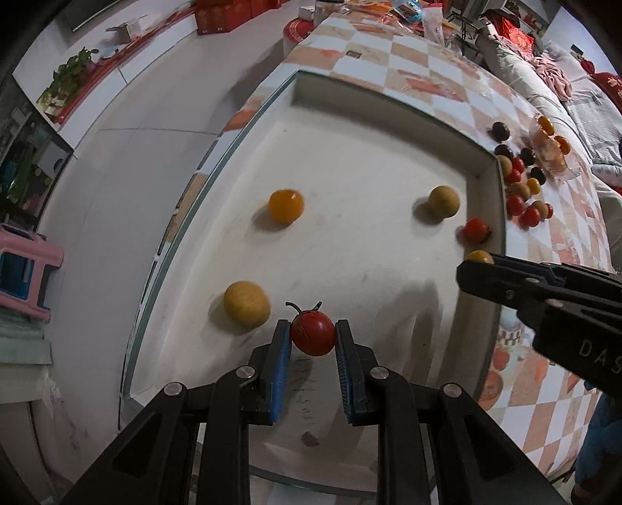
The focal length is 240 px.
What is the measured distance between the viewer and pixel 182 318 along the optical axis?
0.144m

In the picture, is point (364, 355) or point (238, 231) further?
point (238, 231)

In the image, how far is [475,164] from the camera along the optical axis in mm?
186

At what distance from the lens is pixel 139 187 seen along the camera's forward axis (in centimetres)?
76.9

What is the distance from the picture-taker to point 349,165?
0.592ft

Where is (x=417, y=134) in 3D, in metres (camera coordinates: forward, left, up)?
(0.191, -0.101, 0.126)

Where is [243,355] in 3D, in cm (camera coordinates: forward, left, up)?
(14.0, 4.4, -5.7)

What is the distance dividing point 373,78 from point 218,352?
0.331 meters

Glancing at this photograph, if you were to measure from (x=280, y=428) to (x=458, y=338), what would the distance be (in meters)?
0.144

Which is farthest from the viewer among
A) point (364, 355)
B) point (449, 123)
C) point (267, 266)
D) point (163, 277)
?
point (449, 123)

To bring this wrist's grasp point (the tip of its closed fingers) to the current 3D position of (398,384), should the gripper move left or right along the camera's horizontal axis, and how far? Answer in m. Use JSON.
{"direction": "right", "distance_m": 0.029}

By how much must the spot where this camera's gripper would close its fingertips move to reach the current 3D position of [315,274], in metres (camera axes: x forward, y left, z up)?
(0.025, -0.002, 0.029)

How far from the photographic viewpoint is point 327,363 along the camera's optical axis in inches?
5.59

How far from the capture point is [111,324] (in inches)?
25.53

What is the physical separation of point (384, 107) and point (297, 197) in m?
0.130

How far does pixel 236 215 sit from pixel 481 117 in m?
0.350

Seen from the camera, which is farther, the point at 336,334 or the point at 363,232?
the point at 363,232

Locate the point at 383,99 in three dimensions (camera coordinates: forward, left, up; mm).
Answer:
(171, -62, 149)

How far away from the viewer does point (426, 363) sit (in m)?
0.147

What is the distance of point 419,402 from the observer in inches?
2.61

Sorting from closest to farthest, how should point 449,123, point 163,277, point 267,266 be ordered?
point 163,277, point 267,266, point 449,123

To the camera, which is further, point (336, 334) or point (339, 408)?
point (339, 408)

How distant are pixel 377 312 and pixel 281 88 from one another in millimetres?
193

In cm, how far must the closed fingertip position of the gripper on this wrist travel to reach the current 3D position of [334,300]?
2.9

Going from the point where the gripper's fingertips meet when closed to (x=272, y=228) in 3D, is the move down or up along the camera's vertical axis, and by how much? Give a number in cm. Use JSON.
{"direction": "up", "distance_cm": 6.0}

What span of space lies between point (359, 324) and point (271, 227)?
0.087 m

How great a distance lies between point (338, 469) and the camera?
120 mm
